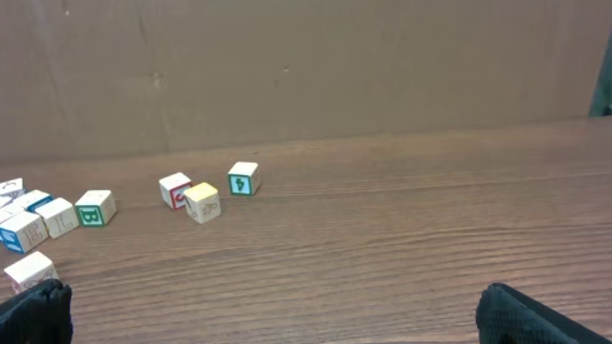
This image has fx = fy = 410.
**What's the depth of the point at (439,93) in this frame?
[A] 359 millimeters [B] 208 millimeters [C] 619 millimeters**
C

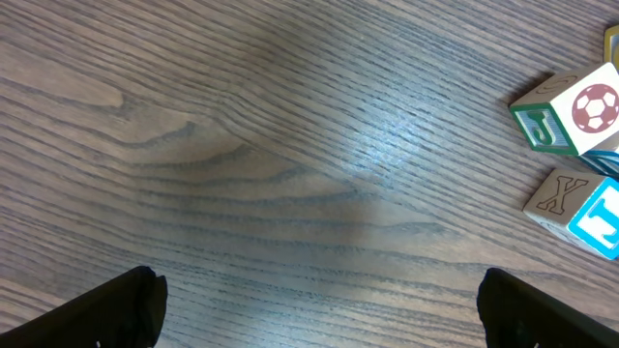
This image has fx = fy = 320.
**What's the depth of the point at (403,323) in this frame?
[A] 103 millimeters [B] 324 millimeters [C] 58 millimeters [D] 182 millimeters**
D

